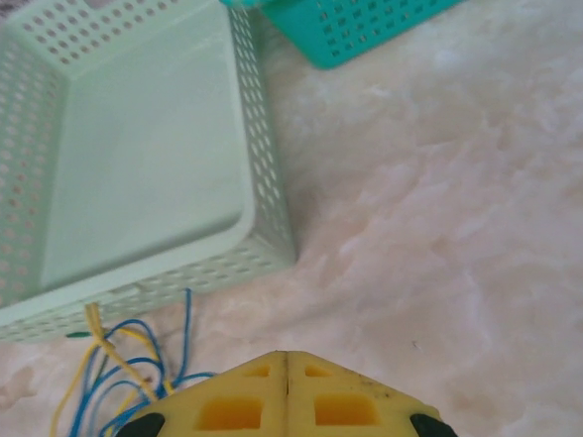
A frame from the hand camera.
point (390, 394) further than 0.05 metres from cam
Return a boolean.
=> true
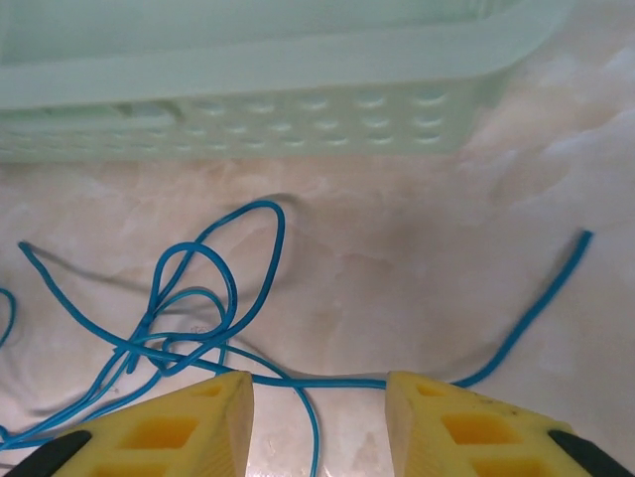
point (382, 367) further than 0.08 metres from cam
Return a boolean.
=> true
